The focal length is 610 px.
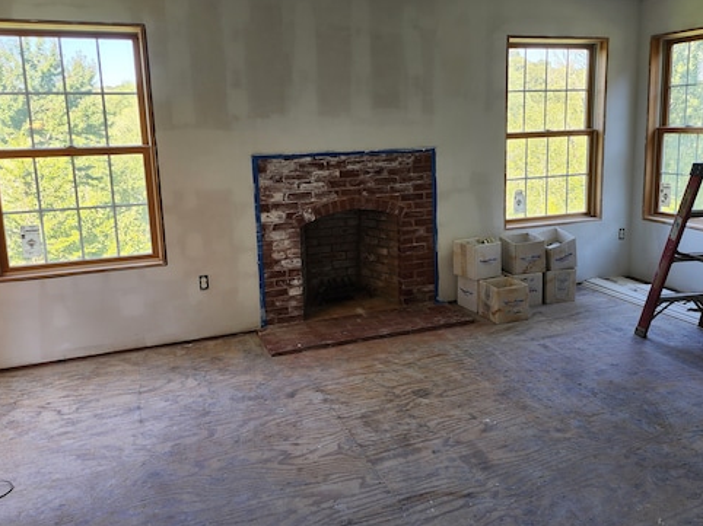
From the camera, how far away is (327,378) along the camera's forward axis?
419cm

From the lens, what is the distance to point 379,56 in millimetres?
4982

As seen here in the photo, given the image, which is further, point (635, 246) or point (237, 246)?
point (635, 246)

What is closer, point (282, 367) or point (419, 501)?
point (419, 501)

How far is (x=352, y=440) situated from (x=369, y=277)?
8.75ft

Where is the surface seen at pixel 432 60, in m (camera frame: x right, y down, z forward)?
(0.70, -1.76, 5.14)

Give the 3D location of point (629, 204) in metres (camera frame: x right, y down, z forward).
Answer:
(2.89, -0.60, 6.12)

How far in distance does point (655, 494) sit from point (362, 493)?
1352mm

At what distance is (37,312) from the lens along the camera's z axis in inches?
180

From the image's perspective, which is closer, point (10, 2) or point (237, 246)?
point (10, 2)

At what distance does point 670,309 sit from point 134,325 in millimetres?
4439

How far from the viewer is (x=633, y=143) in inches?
234

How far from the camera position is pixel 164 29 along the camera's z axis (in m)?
4.42

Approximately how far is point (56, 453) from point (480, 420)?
2338 mm

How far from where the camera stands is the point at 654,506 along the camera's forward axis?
2.70 metres

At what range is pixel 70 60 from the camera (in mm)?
4382

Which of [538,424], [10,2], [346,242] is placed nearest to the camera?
[538,424]

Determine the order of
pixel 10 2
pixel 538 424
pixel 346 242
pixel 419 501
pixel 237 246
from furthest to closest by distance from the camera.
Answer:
pixel 346 242, pixel 237 246, pixel 10 2, pixel 538 424, pixel 419 501

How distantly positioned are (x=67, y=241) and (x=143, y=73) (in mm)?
1364

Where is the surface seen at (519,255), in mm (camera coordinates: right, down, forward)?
(1511, -66, 5361)

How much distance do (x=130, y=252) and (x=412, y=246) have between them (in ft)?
7.69

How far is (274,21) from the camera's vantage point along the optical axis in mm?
4644

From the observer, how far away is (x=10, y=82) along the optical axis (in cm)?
431
